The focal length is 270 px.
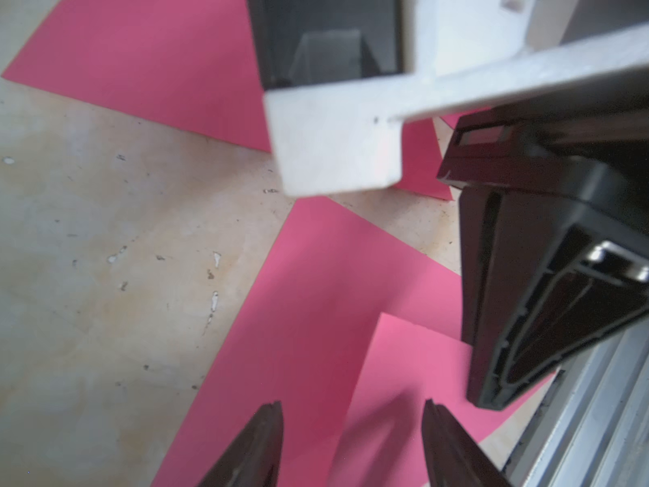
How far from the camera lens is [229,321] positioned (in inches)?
5.67

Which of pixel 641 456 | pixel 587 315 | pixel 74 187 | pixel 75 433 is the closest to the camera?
pixel 587 315

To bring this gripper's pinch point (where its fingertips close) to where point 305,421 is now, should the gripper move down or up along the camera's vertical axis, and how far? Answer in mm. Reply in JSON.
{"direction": "down", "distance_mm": 35}

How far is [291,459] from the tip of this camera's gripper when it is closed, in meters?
0.07

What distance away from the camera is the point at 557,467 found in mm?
171

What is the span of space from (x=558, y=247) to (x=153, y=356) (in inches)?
6.45

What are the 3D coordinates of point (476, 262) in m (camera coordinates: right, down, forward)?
(0.053, 0.006, 0.092)

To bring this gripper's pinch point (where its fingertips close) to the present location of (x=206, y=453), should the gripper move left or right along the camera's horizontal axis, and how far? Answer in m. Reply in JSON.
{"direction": "left", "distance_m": 0.062}

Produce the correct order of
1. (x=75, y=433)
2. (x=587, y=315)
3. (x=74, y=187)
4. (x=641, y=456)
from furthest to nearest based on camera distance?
(x=641, y=456), (x=74, y=187), (x=75, y=433), (x=587, y=315)

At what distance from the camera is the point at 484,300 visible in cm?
8.8

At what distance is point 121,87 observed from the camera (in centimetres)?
15.6

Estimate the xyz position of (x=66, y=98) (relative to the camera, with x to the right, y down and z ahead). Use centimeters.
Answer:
(-13.0, -6.9, 15.0)

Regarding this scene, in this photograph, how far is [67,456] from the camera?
11.8cm

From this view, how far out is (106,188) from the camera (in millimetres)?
144

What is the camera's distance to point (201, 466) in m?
0.13

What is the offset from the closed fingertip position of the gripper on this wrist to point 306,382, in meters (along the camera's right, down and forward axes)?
(-0.015, 0.017, 0.053)

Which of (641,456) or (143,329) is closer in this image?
(143,329)

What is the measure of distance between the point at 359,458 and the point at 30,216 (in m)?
0.17

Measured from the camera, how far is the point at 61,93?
0.488ft

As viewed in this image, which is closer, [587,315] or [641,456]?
[587,315]

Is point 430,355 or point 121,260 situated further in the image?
point 121,260

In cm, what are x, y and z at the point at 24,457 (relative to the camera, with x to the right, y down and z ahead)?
(-12.1, 8.1, 11.5)

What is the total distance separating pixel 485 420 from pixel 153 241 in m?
0.17

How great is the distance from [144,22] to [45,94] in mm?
64

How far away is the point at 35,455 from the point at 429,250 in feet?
0.71

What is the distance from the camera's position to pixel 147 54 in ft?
0.54

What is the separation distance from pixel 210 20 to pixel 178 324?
172 millimetres
